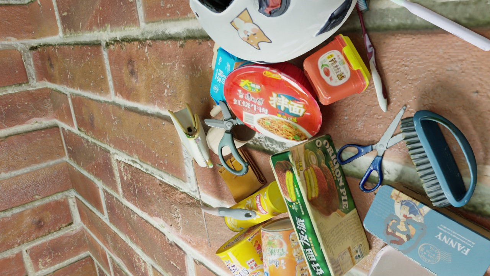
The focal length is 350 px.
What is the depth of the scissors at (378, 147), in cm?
58.7
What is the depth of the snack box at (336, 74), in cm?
56.2
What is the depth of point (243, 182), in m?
0.87
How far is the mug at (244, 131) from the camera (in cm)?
82.8
